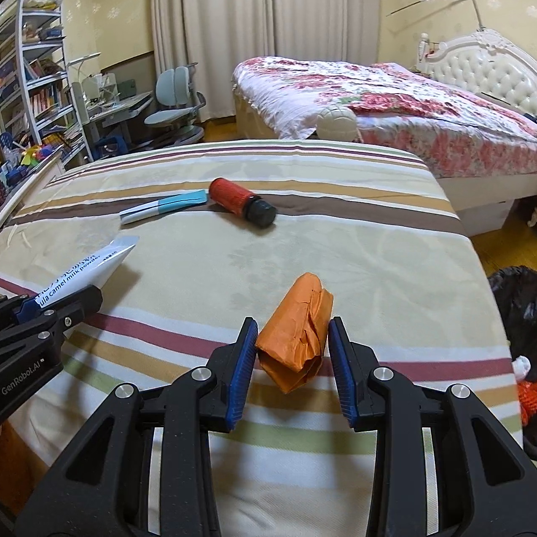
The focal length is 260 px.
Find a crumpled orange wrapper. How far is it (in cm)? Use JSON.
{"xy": [297, 331], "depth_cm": 10.7}
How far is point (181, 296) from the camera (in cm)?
16.2
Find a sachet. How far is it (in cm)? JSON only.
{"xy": [91, 272], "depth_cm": 13.3}
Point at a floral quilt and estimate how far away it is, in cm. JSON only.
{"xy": [398, 99], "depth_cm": 61.4}
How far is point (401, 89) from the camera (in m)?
0.805
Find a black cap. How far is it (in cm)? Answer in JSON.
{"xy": [261, 213], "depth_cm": 20.0}
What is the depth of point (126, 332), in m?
0.140
